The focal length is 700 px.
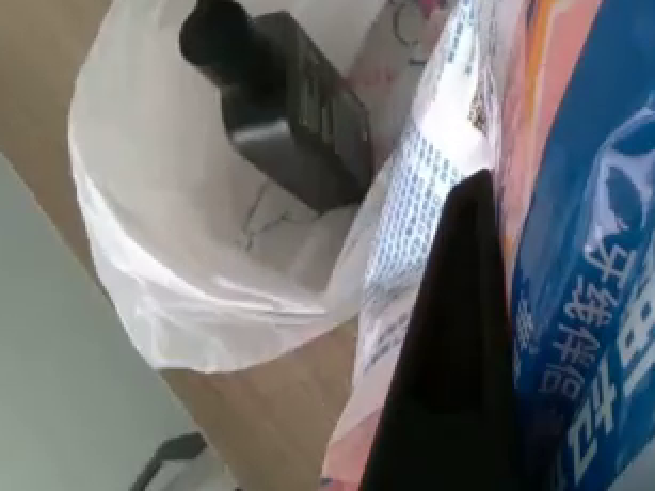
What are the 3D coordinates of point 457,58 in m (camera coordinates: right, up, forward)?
(0.025, 0.036, 0.132)

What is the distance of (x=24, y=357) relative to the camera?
1.386 metres

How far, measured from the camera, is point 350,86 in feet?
1.350

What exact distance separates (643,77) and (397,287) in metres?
0.085

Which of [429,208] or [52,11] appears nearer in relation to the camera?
[429,208]

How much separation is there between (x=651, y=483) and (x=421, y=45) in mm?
363

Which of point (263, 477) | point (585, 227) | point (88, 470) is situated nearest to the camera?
point (585, 227)

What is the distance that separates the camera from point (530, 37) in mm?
83

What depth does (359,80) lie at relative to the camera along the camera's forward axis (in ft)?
1.343

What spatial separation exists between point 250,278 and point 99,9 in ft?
0.969

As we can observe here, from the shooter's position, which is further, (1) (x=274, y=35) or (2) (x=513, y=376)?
(1) (x=274, y=35)

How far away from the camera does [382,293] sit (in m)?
0.148

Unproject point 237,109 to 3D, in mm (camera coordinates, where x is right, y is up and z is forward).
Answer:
(-37, 59, 314)

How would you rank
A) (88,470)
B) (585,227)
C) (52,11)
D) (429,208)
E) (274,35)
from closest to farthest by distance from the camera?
1. (585,227)
2. (429,208)
3. (274,35)
4. (52,11)
5. (88,470)

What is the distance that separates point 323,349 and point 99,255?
0.122 meters

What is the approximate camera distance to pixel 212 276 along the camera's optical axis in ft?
1.020

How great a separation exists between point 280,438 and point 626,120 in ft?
1.089

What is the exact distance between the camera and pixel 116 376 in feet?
4.258

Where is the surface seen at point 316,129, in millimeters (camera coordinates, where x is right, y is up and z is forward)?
(-3, 54, 329)

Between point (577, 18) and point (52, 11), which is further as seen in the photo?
point (52, 11)

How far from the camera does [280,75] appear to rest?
31.0cm

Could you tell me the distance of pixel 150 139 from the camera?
0.377 metres
